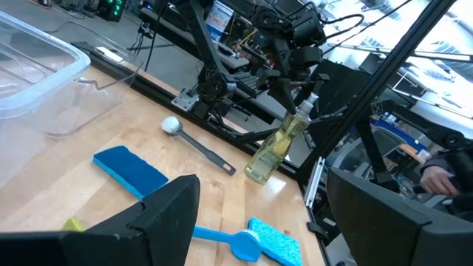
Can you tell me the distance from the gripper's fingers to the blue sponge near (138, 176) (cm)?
31.2 centimetres
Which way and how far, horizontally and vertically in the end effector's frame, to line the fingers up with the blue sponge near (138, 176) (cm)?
left by 16.6 centimetres and down by 13.2 centimetres
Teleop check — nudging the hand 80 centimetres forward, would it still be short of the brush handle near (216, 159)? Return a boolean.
false
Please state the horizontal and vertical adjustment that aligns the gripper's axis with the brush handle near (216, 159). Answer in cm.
left by 6.3 centimetres and down by 18.4 centimetres
